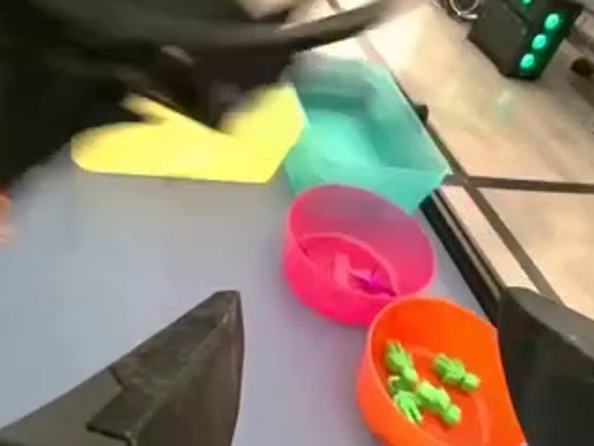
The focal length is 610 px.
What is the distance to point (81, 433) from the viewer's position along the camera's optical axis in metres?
0.06

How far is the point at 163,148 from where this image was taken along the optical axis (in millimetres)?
475

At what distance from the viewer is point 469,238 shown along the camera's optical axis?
54.4 centimetres

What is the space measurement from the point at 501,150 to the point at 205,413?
2.75 meters

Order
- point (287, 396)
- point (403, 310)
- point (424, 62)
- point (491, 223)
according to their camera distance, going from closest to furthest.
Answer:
point (287, 396), point (403, 310), point (491, 223), point (424, 62)

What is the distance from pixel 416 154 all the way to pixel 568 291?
1.69 m

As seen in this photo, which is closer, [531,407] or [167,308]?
[531,407]

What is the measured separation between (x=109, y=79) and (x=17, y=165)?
1.78 inches

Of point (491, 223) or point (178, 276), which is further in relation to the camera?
point (491, 223)

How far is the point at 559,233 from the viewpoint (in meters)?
2.29

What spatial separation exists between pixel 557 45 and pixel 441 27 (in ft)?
2.31

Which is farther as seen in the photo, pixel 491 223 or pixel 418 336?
pixel 491 223

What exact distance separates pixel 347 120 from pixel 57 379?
0.42 m

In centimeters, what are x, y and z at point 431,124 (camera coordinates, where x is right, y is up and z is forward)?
(58.7, 42.9, 262.6)

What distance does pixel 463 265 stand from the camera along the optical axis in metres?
0.53

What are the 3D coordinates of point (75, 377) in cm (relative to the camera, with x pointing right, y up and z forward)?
(-12.5, -8.8, 34.8)

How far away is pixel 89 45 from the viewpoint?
194mm

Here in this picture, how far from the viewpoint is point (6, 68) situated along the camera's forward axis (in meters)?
0.19

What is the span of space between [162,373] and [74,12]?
5.63 inches

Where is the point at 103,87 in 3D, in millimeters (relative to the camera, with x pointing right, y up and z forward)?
(-69, 49, 218)

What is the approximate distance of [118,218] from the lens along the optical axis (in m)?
0.45

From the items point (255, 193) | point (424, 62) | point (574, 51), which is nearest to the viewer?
point (255, 193)

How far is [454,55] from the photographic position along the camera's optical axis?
3364 millimetres
